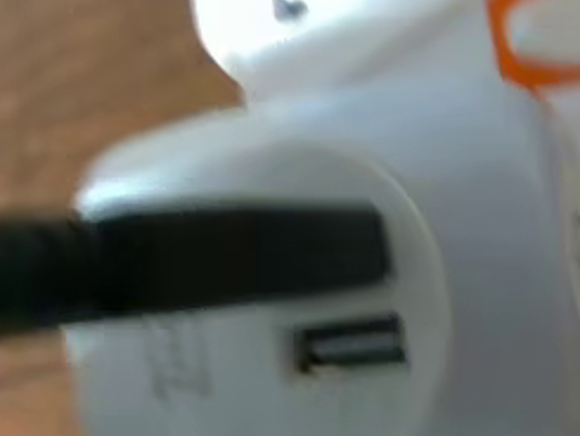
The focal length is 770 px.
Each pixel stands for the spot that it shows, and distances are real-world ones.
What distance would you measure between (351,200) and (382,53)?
0.04m

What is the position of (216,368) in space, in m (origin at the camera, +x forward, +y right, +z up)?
(0.087, -0.008, -0.017)

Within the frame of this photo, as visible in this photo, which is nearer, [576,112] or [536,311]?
[536,311]

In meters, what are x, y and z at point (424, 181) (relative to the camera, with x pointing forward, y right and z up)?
(0.075, 0.013, 0.004)

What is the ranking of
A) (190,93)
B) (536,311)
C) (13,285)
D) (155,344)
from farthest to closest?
(190,93), (155,344), (536,311), (13,285)

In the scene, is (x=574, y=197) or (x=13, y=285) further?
(x=574, y=197)

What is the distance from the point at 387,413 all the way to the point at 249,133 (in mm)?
34

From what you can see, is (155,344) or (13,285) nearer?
(13,285)

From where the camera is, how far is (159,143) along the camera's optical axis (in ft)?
0.32

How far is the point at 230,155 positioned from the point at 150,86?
3.62 inches

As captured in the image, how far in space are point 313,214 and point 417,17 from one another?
0.05m

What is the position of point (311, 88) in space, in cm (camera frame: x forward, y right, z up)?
(11.7, 0.4, 1.9)

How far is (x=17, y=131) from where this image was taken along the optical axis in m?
0.20

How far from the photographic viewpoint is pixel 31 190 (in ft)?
0.63

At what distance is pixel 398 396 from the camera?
0.249ft

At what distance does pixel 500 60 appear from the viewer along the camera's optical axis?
103 mm

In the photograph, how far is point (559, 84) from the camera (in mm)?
100

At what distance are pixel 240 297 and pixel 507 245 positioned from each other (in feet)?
0.09

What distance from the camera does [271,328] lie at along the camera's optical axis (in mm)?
84

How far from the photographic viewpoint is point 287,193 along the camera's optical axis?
3.22 inches

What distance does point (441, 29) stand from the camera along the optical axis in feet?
0.35

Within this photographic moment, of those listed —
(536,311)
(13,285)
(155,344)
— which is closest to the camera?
(13,285)

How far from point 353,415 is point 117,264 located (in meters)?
0.04
